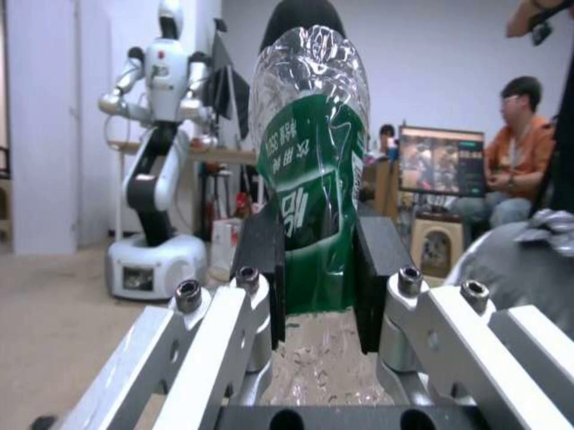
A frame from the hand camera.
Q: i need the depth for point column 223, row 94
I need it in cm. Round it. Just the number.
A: 293
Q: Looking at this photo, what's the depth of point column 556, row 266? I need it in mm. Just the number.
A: 409
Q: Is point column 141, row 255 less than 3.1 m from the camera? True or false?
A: true
